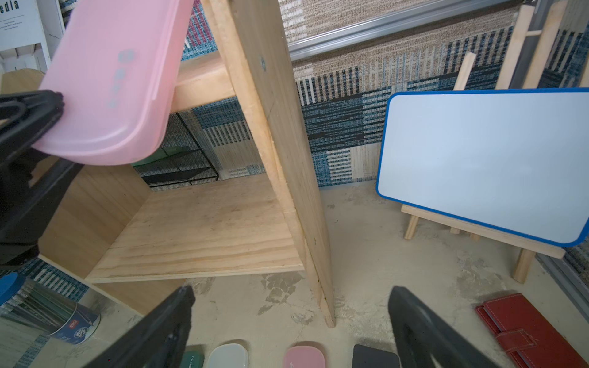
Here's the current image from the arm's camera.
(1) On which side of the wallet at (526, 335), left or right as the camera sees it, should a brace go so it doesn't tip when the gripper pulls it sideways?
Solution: left
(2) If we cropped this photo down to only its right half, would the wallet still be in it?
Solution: yes
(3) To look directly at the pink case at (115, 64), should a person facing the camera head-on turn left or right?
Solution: right
